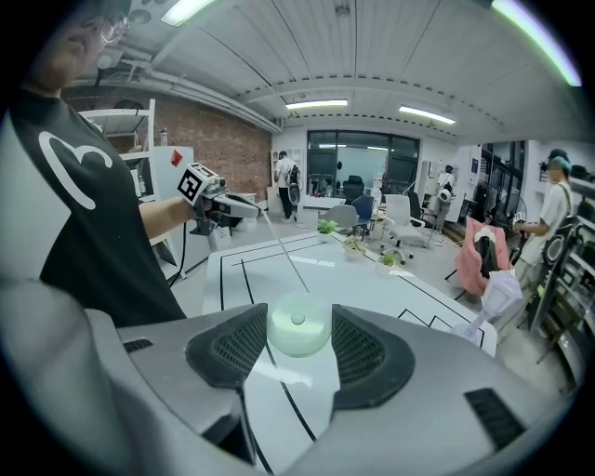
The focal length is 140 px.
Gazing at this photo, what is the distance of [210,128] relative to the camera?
1.985 meters

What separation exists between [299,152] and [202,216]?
4645mm

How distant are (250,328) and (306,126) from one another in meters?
5.131

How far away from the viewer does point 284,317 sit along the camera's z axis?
0.314 ft

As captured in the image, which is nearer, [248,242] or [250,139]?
[248,242]

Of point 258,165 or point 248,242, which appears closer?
point 248,242

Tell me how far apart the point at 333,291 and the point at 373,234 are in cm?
265.5

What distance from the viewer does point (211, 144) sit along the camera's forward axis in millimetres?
2128

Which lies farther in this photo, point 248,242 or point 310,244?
point 248,242

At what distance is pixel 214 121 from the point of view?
2003 mm

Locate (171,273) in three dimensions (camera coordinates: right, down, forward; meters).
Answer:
(-1.502, 0.430, 1.275)

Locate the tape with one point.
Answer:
(283, 249)

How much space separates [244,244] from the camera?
2340 millimetres

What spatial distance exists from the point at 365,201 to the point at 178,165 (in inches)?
101.81

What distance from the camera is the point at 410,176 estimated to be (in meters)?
3.566

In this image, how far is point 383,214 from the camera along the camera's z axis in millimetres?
2184

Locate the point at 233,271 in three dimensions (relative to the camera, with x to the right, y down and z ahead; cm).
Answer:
(-21.8, 11.2, 43.2)

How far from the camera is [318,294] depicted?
0.352 meters

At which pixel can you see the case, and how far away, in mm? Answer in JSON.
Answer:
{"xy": [298, 325], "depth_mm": 91}
